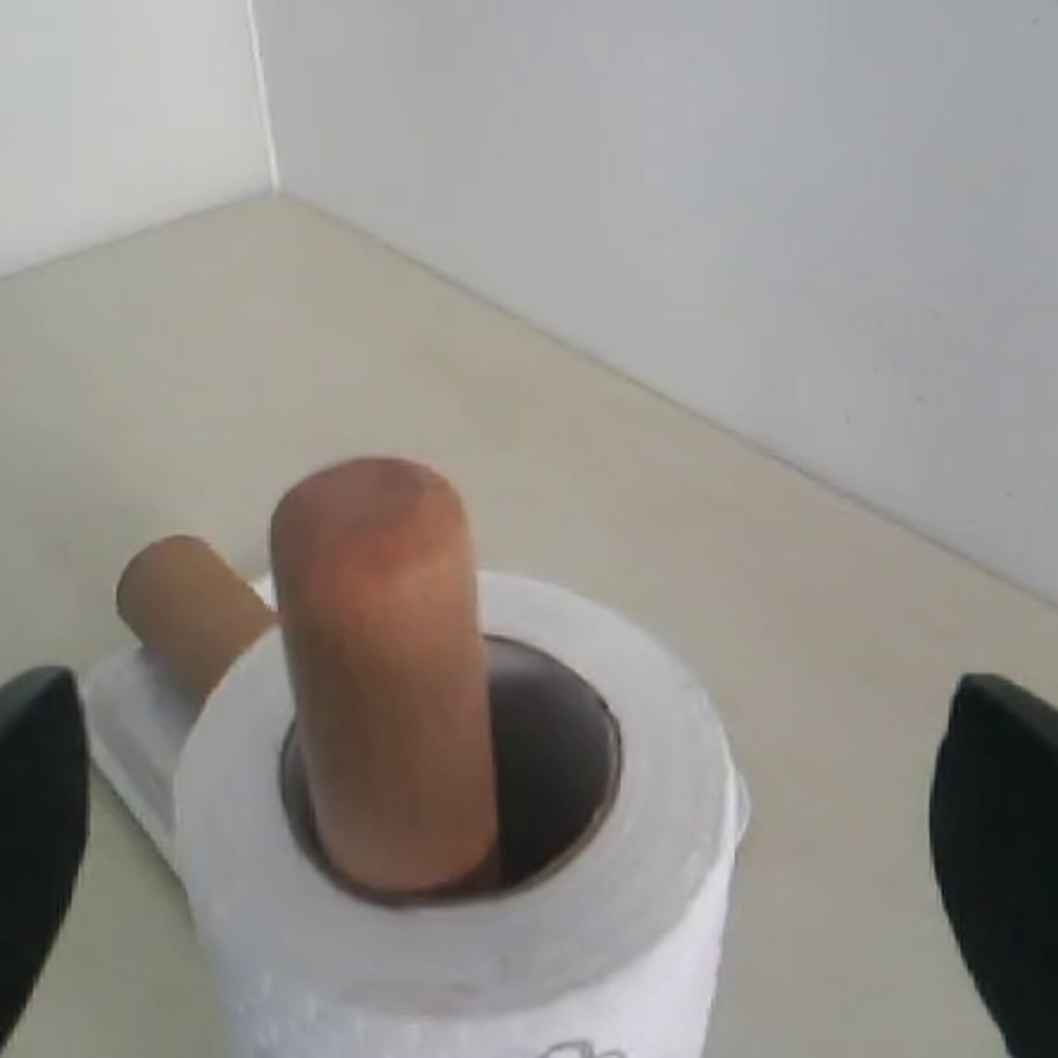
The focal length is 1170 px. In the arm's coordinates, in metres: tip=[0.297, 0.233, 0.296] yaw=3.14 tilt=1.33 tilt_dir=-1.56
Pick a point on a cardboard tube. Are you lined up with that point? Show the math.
Cardboard tube: pixel (374, 567)
Where the gripper would land, going straight down: (535, 972)
Offset right in the picture ~ -0.016 m
Offset up in the picture ~ 0.019 m
Picture right, in the arm's axes = (cos(yaw), sin(yaw)) = (cos(3.14), sin(3.14)) = (-1.000, 0.002)
Picture up, in the arm's axes = (-sin(yaw), cos(yaw)) = (-0.002, -1.000)
Move = offset right * picture right + offset up * picture up = -0.016 * (-1.000, 0.002) + 0.019 * (-0.002, -1.000) = (0.016, -0.019) m
Goal = tip + move = (0.297, 0.233) + (0.016, -0.019) = (0.313, 0.214) m
Distance to move = sqrt(0.016**2 + (-0.019)**2) = 0.025 m
Lined up (within 0.02 m)? 0.025 >= 0.02, so no
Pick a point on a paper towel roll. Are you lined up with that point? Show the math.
Paper towel roll: pixel (586, 964)
Where the gripper would land, going straight down: (535, 972)
Offset right in the picture ~ 0.006 m
Offset up in the picture ~ 0.000 m
Picture right, in the arm's axes = (cos(yaw), sin(yaw)) = (cos(3.14), sin(3.14)) = (-1.000, 0.002)
Picture up, in the arm's axes = (-sin(yaw), cos(yaw)) = (-0.002, -1.000)
Move = offset right * picture right + offset up * picture up = 0.006 * (-1.000, 0.002) + 0.000 * (-0.002, -1.000) = (-0.006, 0.000) m
Goal = tip + move = (0.297, 0.233) + (-0.006, 0.000) = (0.291, 0.233) m
Distance to move = sqrt((-0.006)**2 + 0.000**2) = 0.006 m
Lined up (within 0.02 m)? 0.006 < 0.02, so yes
